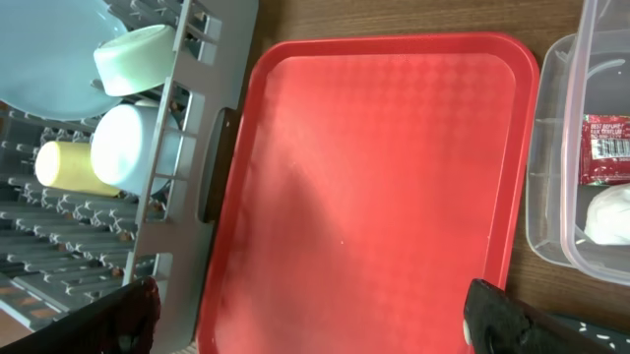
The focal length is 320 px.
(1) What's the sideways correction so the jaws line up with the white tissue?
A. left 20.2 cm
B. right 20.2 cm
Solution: B
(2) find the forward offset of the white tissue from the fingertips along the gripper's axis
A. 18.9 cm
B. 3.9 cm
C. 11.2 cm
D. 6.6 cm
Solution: C
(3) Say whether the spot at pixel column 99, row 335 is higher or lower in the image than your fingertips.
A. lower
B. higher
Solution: A
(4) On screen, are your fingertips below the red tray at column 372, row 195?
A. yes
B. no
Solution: A
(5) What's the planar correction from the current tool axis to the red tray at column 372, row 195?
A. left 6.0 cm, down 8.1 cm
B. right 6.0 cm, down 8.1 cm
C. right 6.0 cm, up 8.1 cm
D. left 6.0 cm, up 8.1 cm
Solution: B
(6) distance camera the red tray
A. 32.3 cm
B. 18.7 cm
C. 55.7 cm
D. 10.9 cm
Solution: A
